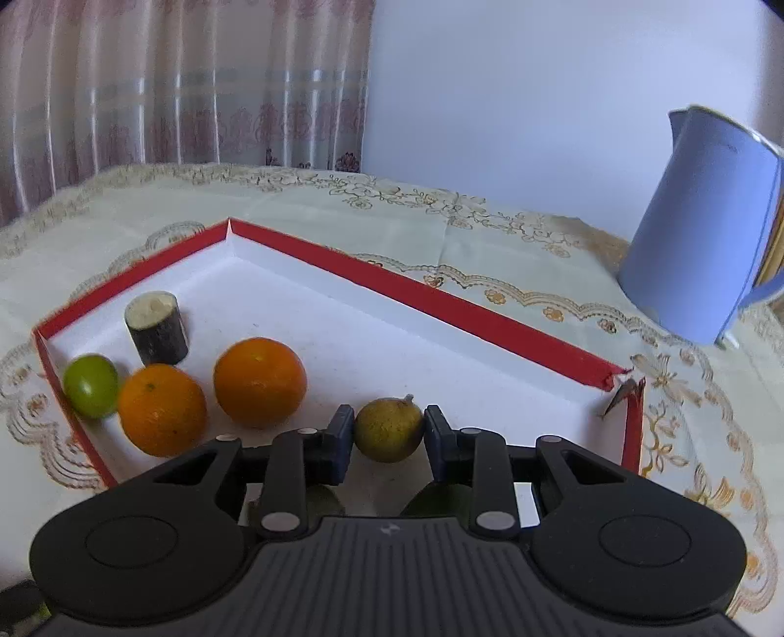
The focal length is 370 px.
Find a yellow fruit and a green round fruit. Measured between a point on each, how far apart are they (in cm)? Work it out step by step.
Yellow fruit: pixel (387, 428), depth ≈ 13.0 cm
Green round fruit: pixel (91, 383), depth ≈ 13.9 cm
Offset across the image ≈ 14.9 cm
Depth offset = 13.9 − 13.0 = 0.9 cm
Total distance = √(offset across the image² + depth offset²) = √(14.9² + 0.9²) = 14.9 cm
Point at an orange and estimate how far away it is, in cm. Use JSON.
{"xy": [259, 379], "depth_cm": 15.4}
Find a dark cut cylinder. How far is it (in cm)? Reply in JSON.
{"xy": [153, 319], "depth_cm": 16.9}
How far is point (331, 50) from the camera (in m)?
0.888
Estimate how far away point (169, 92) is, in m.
0.643
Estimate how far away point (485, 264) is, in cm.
33.0
